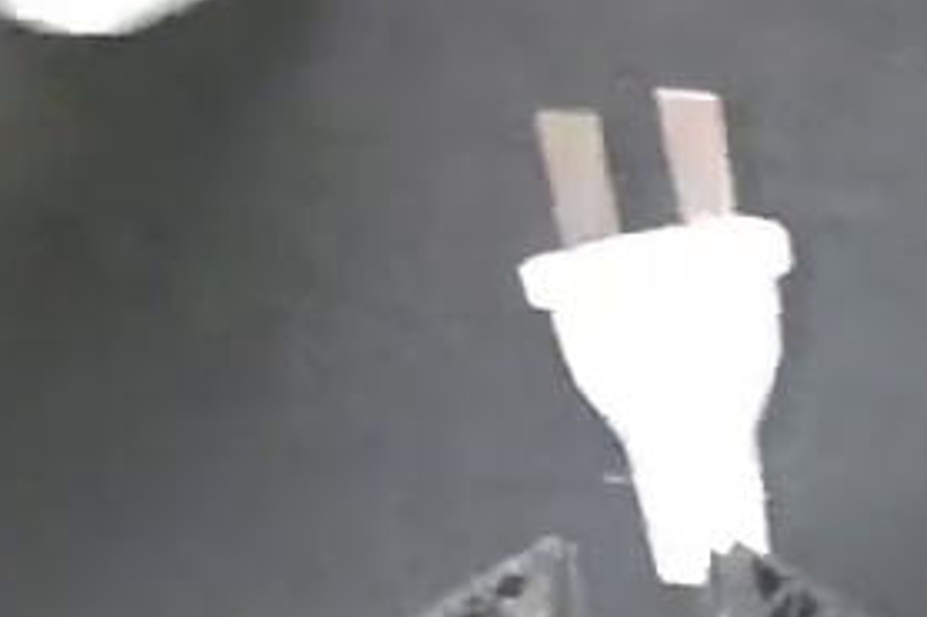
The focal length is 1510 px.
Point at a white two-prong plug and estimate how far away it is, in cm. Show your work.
Location: (668, 318)
Endpoints: (570, 371), (787, 268)
Apparent span = √((787 − 570)² + (371 − 268)²) = 240 px
True span ≈ 2.6 cm
Distance = focal length × true span / apparent span = 1510 × 2.6 / 240 = 16.4 cm
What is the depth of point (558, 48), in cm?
16.2
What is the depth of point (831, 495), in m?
0.171
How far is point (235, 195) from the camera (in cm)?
16.2
